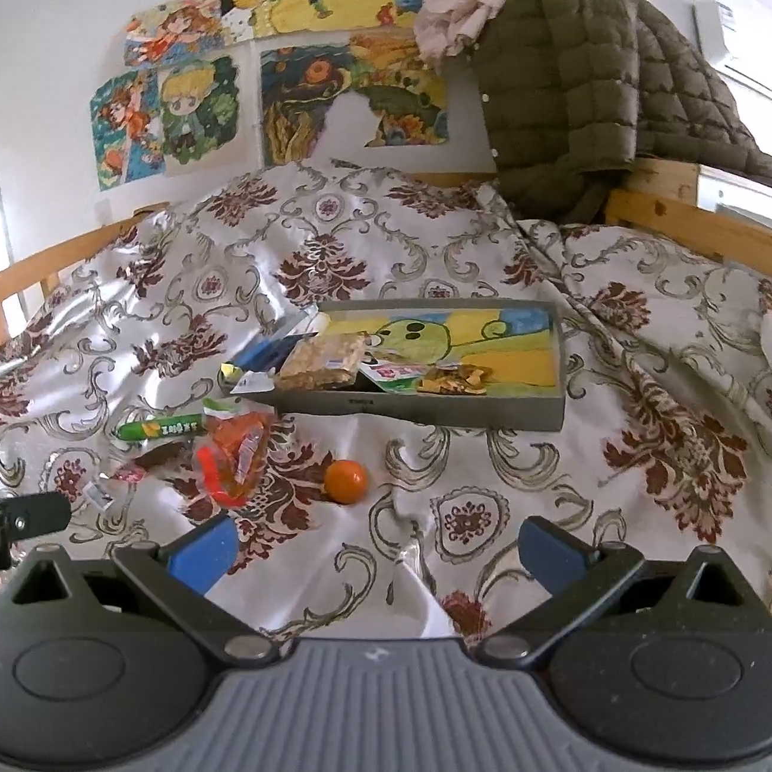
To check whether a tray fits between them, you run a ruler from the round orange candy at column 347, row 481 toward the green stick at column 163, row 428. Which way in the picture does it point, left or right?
left
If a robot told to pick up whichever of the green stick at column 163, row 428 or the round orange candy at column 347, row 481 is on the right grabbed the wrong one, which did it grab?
the green stick
